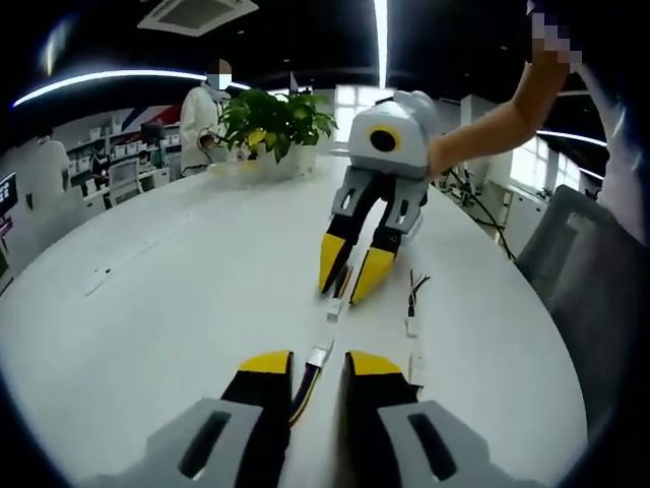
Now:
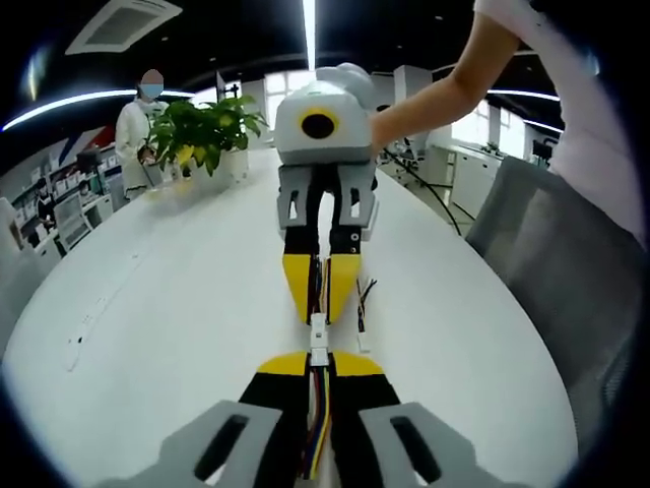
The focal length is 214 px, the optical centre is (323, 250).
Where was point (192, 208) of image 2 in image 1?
[253, 189]
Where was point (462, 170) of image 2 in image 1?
[516, 211]
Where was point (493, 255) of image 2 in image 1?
[538, 282]
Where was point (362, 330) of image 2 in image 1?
[411, 315]
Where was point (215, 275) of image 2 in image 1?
[268, 242]
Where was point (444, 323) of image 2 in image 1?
[488, 328]
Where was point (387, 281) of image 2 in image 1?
[438, 279]
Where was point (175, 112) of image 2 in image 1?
[250, 96]
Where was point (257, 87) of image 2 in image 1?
[327, 97]
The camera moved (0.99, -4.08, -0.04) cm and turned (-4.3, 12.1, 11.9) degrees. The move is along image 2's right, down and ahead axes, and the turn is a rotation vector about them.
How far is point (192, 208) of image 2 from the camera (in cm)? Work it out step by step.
In image 1: (253, 189)
Lens distortion: too large to triangulate
Depth ≈ 47.9 cm
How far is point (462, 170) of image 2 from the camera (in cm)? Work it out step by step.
In image 1: (516, 211)
Lens distortion: too large to triangulate
Depth ≈ 229.0 cm
